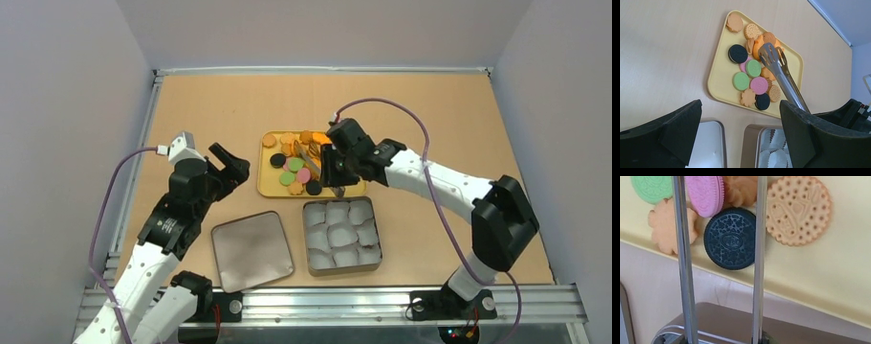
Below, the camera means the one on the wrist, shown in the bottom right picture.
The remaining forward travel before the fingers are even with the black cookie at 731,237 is 0.094 m.
